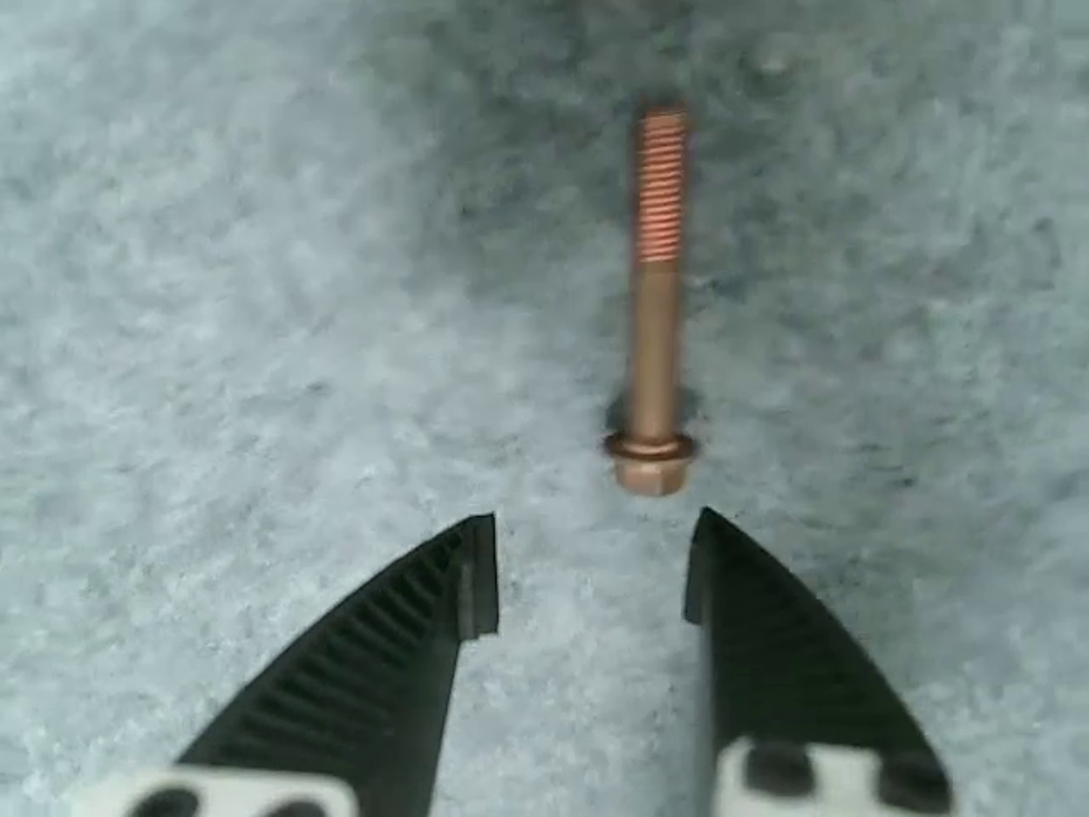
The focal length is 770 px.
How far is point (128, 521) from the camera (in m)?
0.178
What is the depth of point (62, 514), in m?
0.177
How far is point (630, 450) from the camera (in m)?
0.158
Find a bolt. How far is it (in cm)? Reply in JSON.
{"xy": [655, 307], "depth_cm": 15.0}
